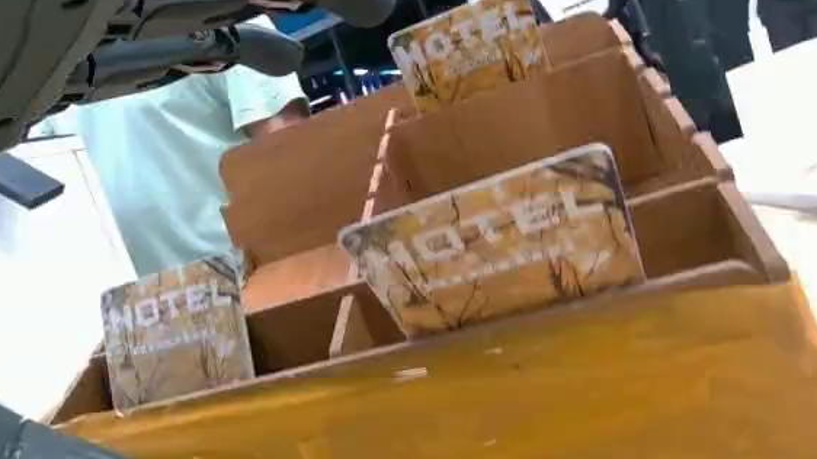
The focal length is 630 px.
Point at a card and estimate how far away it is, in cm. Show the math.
Location: (515, 244)
Endpoints: (367, 281), (627, 210)
Apparent size = √((627 − 367)² + (281 − 210)²) = 270 px
True size ≈ 5.4 cm
Depth = focal length × true size ÷ apparent size = 630 × 5.4 ÷ 270 = 12.6 cm
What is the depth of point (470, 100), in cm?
25.3
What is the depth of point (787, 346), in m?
0.122
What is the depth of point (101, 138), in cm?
87.7
